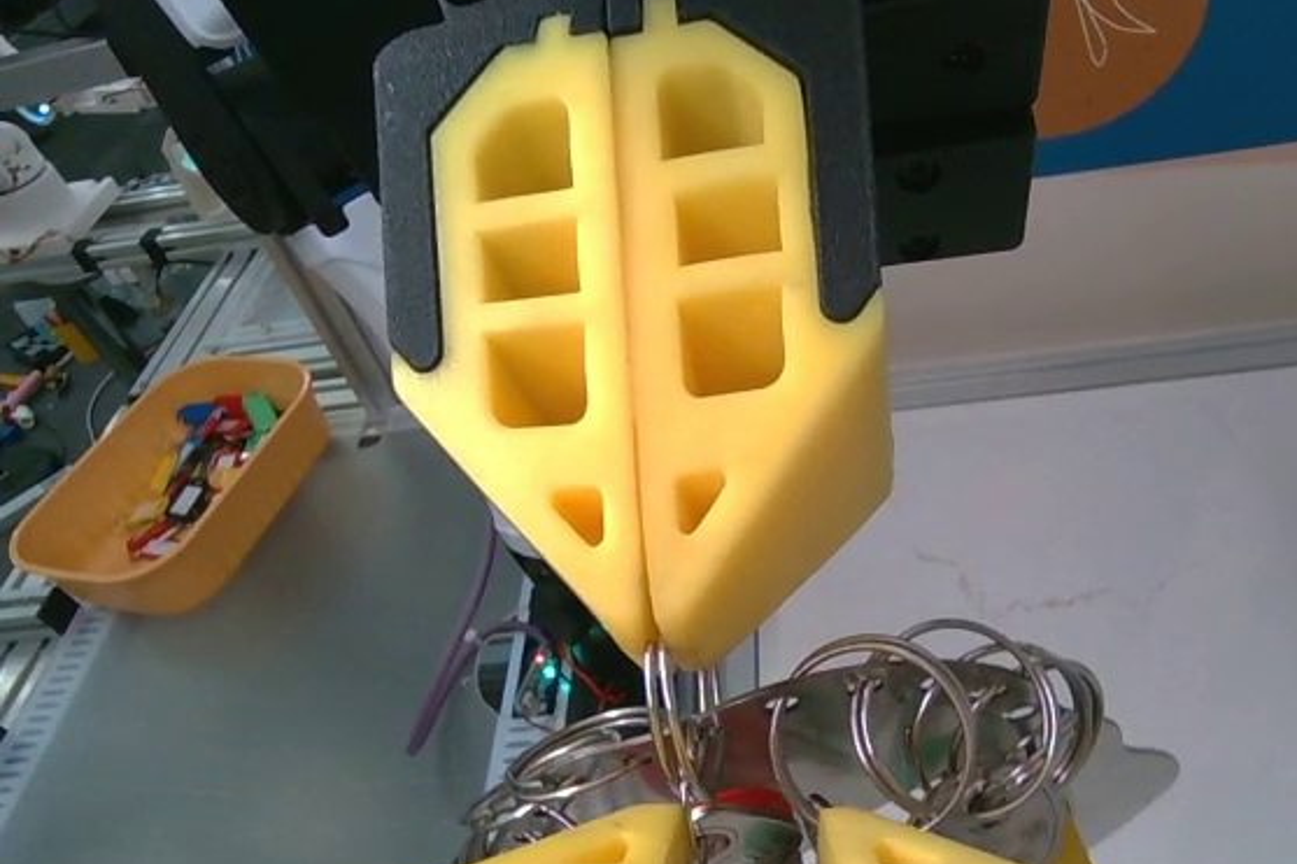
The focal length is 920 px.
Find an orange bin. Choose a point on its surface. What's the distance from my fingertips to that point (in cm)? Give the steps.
Where the fingertips would meet: at (753, 848), depth ≈ 9.4 cm
Orange bin: at (71, 539), depth ≈ 72.0 cm
Forward = object depth − fingertip depth = 72.0 − 9.4 = 62.6 cm
Right of the fingertips ≈ -53.4 cm
Down from the fingertips ≈ -2.0 cm
Total distance = √(forward² + right² + down²) = √(62.6² + (-53.4)² + (-2.0)²) = 82.3 cm
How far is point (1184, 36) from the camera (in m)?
0.62
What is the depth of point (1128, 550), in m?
0.61
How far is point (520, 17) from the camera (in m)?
0.10
